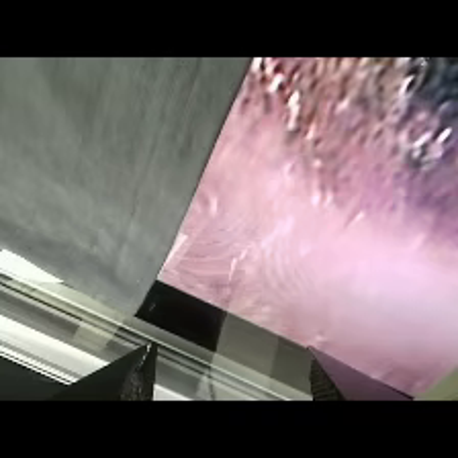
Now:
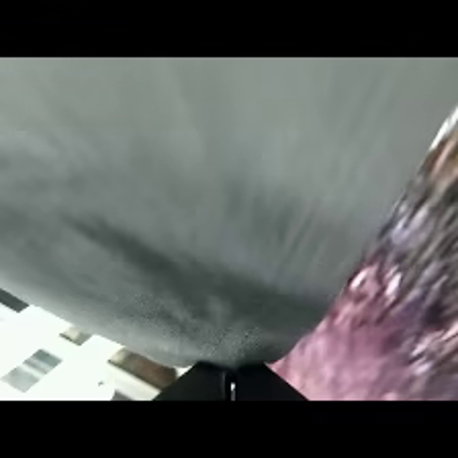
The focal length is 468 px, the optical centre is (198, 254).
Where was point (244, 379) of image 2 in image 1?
on the gripper
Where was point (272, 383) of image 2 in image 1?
on the gripper
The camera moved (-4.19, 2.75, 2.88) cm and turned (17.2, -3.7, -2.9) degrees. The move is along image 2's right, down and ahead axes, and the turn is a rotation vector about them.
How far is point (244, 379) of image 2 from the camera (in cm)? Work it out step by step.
Match in image 1: it moves with the camera, so can't triangulate
Depth by eye ≈ 15.7 cm
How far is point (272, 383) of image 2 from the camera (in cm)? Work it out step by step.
Match in image 1: it moves with the camera, so can't triangulate
Depth by eye ≈ 14.8 cm
